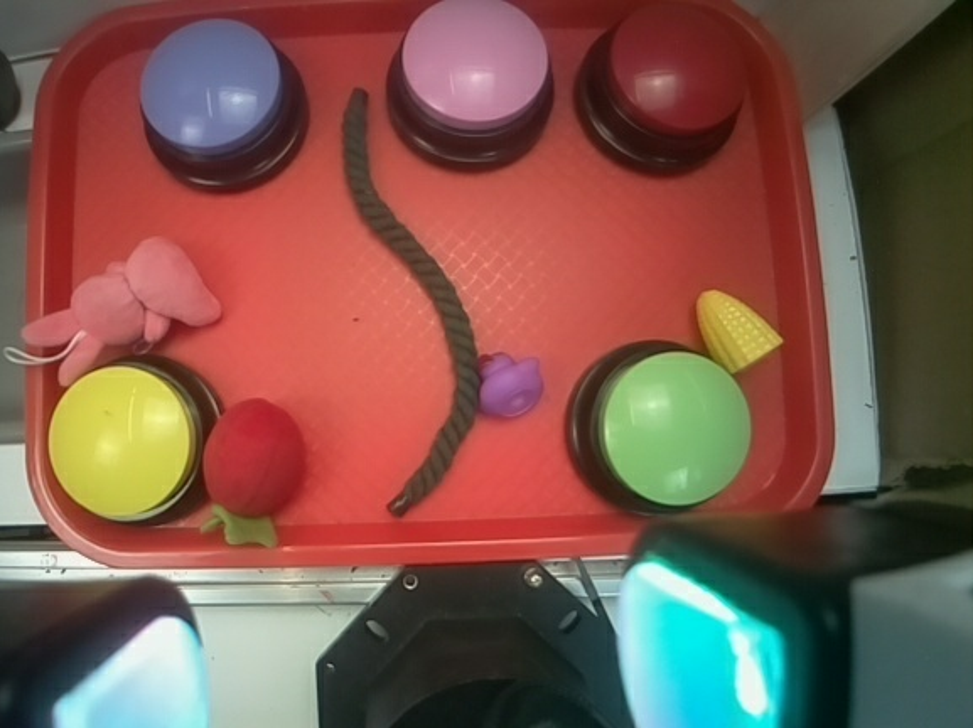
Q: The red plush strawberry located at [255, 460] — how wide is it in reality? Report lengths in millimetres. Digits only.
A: 44
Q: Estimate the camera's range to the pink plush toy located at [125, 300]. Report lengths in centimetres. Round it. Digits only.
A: 25
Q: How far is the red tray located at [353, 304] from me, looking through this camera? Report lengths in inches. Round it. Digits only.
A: 11
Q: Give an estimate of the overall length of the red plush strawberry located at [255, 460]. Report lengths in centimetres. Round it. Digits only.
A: 7
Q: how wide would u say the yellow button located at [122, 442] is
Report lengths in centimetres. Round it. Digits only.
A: 7
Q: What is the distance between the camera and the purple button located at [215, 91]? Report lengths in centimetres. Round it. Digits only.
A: 25
